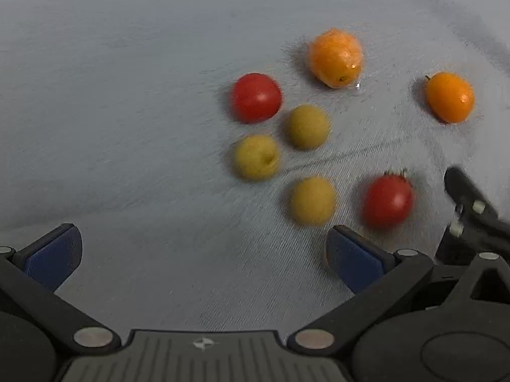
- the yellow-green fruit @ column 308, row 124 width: 2.6 centimetres
